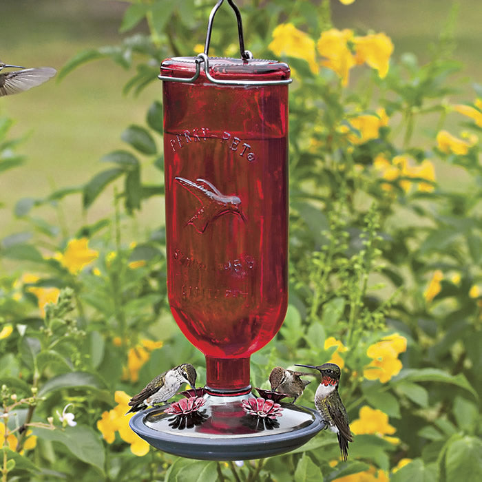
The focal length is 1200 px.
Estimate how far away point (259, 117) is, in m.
0.777
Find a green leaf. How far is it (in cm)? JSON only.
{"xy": [436, 378], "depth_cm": 103.2}
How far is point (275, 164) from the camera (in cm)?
79.3
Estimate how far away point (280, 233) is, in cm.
80.8
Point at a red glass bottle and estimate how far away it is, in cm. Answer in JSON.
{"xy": [227, 208], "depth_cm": 78.1}
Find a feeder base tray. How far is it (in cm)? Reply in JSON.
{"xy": [227, 430], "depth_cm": 75.0}
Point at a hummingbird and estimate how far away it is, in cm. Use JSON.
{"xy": [332, 405], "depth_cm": 78.7}
